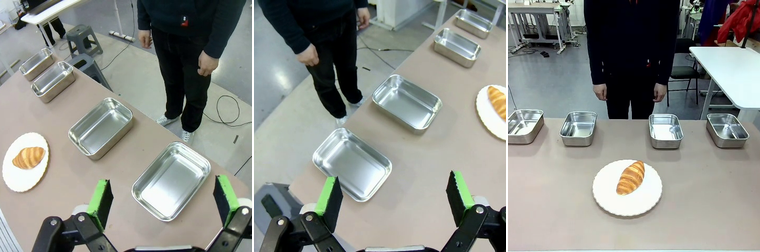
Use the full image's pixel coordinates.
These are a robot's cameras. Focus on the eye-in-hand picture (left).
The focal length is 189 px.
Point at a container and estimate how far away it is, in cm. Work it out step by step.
Location: (172, 180)
Edges: (151, 163), (191, 197)
Size in the image = sqrt((191 - 151)^2 + (197 - 163)^2) = 52 px
Actual size: about 13.1 cm
Depth = focal length * actual size / size in the image = 189 * 13.1 / 52 = 47.6 cm
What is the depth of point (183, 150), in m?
0.486
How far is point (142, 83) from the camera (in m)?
1.969
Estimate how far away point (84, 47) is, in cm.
221.9
